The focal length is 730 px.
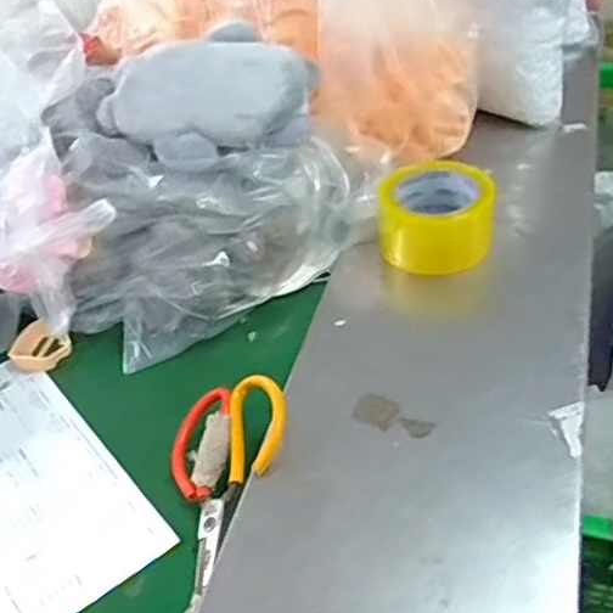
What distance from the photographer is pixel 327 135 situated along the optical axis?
785 millimetres

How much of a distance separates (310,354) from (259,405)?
0.230ft

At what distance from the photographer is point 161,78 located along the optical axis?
76.0cm

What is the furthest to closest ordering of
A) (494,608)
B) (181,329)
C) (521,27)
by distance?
1. (521,27)
2. (181,329)
3. (494,608)

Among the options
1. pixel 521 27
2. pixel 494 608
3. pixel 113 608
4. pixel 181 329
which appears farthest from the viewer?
pixel 521 27

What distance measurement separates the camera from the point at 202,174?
720mm

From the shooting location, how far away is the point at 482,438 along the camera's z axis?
554 millimetres

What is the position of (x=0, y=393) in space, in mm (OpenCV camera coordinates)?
(-287, 83, 682)

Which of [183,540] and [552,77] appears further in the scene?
[552,77]

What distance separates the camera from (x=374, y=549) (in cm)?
48.1

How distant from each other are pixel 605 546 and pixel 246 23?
62.5 centimetres

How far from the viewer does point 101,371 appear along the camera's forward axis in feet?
2.27

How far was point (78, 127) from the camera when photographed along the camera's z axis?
0.77 meters

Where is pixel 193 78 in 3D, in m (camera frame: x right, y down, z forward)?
(-0.110, -0.220, 0.750)

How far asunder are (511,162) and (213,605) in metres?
0.62

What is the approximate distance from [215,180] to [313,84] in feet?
0.48

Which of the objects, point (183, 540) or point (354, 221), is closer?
point (183, 540)

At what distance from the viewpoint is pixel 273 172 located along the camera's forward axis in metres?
0.72

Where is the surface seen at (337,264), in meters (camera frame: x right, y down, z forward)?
(0.031, -0.040, 0.751)

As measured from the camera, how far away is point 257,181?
716mm

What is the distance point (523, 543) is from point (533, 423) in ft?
0.34

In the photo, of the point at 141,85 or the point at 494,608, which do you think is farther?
the point at 141,85

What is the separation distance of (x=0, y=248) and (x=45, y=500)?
0.747ft
